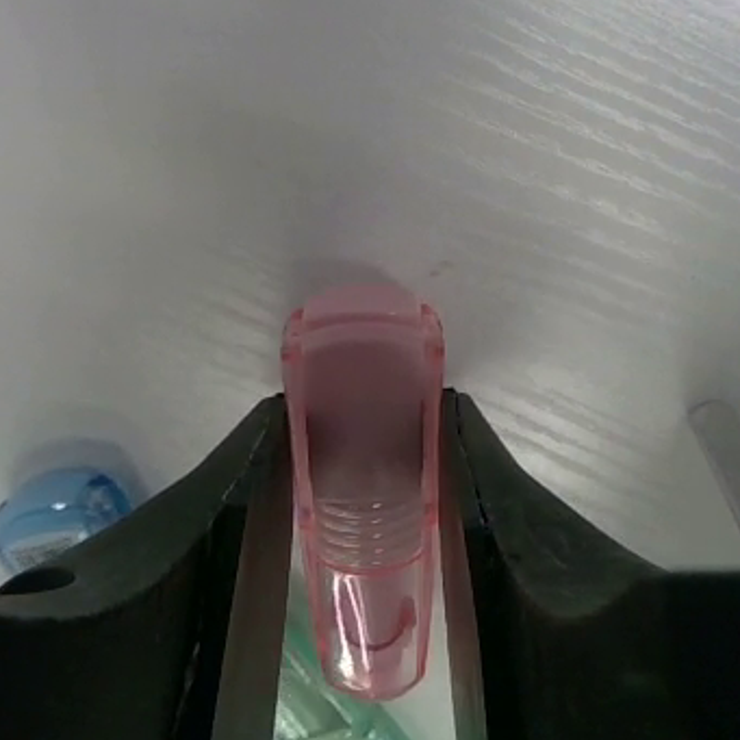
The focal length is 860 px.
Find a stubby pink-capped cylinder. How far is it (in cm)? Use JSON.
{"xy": [363, 348], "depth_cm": 14.3}
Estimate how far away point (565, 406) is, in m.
0.16
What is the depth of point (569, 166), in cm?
14.0
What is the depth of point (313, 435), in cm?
14.4
